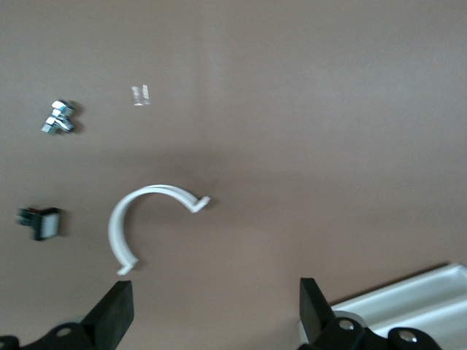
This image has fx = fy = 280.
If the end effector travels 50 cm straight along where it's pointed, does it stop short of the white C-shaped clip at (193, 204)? Nope
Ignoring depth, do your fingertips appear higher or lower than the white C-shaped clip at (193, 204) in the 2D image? Lower
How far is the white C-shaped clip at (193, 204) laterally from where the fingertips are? 5.6 cm to the left
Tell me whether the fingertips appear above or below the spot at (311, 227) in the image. Below
